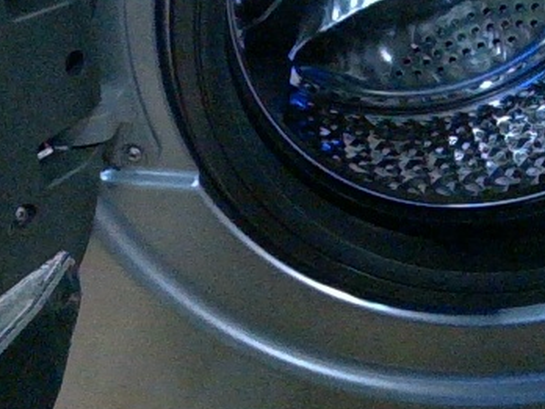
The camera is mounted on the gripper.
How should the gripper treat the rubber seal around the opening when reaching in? Avoid snagging or scraping it
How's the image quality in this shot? Dim and grainy
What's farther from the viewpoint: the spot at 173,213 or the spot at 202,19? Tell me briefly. The spot at 173,213, it's more distant.
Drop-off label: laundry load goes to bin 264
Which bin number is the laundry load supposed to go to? The laundry load goes to bin 264.
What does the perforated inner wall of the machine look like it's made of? It looks like shiny metal, probably stainless steel.
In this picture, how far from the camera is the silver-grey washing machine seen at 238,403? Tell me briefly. Estimated at 47.2 centimetres.
